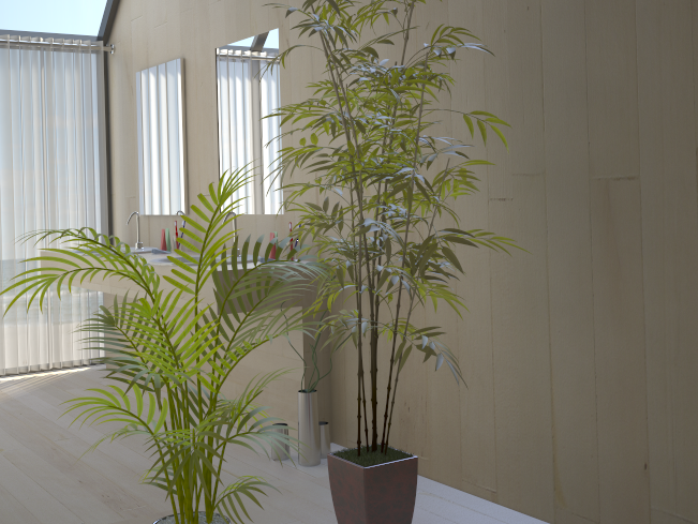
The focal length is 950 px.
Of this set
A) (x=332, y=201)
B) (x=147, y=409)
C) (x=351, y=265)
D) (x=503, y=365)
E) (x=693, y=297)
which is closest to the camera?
(x=693, y=297)

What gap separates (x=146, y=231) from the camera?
574 cm

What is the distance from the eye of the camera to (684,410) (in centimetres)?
265

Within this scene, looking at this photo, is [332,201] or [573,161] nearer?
[573,161]

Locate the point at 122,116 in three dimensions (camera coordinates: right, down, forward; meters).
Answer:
(-1.44, -0.93, 5.97)

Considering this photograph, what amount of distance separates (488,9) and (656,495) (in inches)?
63.5

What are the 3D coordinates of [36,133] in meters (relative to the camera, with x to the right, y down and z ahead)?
(-1.94, -0.80, 5.82)

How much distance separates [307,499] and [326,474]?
0.31 metres

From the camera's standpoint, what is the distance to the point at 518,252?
3135 mm

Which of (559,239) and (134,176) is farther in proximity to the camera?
(134,176)

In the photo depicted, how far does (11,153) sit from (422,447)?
340 cm

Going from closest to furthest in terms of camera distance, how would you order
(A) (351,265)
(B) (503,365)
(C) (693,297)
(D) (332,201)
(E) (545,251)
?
(C) (693,297) < (A) (351,265) < (E) (545,251) < (B) (503,365) < (D) (332,201)

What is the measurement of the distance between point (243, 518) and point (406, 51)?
1769 mm

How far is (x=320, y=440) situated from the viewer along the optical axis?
389cm

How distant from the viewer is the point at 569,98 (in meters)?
2.90

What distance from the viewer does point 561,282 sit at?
299 cm

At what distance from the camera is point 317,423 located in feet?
12.5

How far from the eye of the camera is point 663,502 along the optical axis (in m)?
2.74

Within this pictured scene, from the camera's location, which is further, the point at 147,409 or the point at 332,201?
the point at 147,409

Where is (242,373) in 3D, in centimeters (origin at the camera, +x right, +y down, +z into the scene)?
(-50, 52, 451)

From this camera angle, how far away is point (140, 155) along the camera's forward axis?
5690 millimetres

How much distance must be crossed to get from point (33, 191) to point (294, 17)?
2.43 m

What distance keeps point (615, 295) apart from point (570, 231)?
25cm
